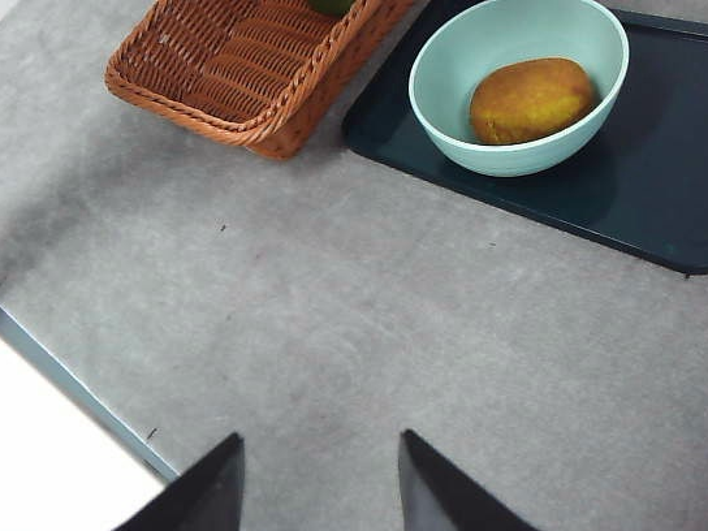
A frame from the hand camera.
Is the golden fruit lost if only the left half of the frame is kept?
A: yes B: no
A: yes
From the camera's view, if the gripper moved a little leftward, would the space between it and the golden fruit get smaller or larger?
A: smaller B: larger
B: larger
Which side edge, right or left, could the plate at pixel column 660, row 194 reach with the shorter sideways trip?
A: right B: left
A: right
